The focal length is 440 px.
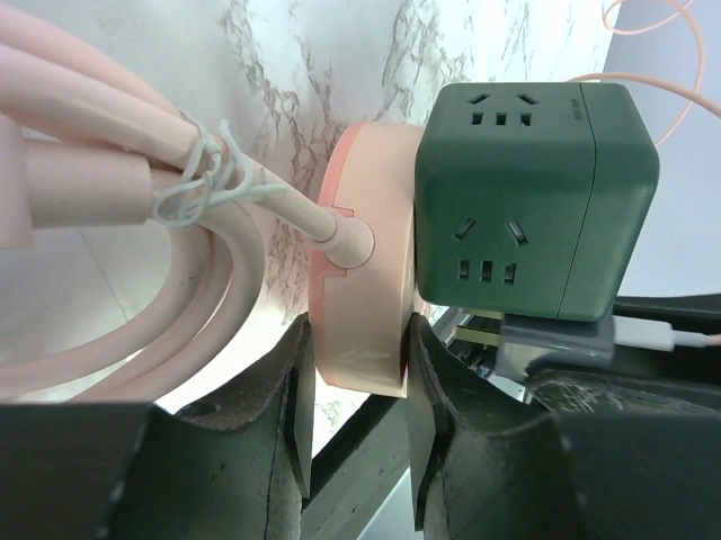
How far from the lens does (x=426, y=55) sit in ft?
0.647

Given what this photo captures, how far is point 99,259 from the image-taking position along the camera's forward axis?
114 mm

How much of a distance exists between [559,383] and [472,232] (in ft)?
0.195

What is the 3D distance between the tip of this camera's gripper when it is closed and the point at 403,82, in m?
0.111

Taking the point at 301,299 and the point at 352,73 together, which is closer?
the point at 352,73

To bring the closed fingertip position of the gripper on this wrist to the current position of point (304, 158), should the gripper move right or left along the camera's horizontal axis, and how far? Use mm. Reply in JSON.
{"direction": "left", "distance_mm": 21}

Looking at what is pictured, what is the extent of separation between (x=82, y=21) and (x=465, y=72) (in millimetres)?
186

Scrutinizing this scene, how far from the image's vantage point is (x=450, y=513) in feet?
0.251

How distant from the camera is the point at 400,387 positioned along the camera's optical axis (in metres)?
0.142

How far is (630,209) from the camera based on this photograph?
103mm

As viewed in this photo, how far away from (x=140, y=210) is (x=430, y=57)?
0.172 m

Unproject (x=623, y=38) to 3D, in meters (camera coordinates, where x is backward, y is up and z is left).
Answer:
(-0.485, 0.259, -0.285)

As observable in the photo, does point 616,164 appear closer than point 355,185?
Yes

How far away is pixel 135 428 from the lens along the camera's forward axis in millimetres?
38

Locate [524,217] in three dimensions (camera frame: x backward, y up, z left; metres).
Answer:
(-0.111, 0.014, -0.040)

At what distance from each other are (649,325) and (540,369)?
0.136 ft

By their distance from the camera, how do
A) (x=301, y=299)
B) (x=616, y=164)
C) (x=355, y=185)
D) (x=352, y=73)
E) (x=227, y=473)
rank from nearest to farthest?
1. (x=227, y=473)
2. (x=616, y=164)
3. (x=355, y=185)
4. (x=352, y=73)
5. (x=301, y=299)

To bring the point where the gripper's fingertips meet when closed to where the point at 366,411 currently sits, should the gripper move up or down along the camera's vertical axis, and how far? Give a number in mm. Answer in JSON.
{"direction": "down", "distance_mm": 78}

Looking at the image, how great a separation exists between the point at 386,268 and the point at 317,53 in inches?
3.14

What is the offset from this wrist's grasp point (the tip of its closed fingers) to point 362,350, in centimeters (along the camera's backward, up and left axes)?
(1.7, -0.5, 0.0)

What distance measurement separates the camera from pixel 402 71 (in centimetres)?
18.8

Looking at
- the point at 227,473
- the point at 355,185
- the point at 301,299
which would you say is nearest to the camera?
the point at 227,473

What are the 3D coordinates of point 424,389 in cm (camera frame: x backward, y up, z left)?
(-10.5, -2.8, -1.4)

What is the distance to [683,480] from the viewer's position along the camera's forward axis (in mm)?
31

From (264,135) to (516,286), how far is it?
0.299 ft

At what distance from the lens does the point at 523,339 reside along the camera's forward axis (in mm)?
140

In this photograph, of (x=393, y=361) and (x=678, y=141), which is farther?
(x=678, y=141)
